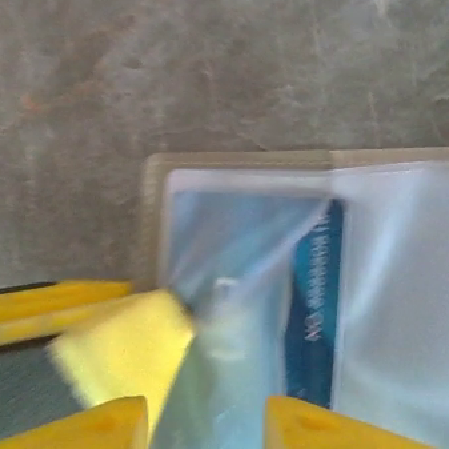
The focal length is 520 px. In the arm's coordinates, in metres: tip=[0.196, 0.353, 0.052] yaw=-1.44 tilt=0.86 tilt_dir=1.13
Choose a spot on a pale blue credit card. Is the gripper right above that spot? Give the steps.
Pale blue credit card: at (228, 364)
Where the gripper would land: (312, 379)
Gap right in the picture ≈ -0.027 m
Gap up in the picture ≈ -0.003 m
Picture right, in the arm's axes = (cos(yaw), sin(yaw)) = (cos(-1.44), sin(-1.44)) = (0.130, -0.991)
Picture up, in the arm's axes = (-sin(yaw), cos(yaw)) = (0.991, 0.130)
Move = gap right · picture right + gap up · picture up = -0.027 · (0.130, -0.991) + (-0.003) · (0.991, 0.130) = (-0.006, 0.026) m
Target = tip + move = (0.196, 0.353) + (-0.006, 0.026) = (0.190, 0.379) m
Length of the move = √((-0.006)² + 0.026²) = 0.027 m
Lined up (within 0.02 m)? 0.027 ≥ 0.02, so no
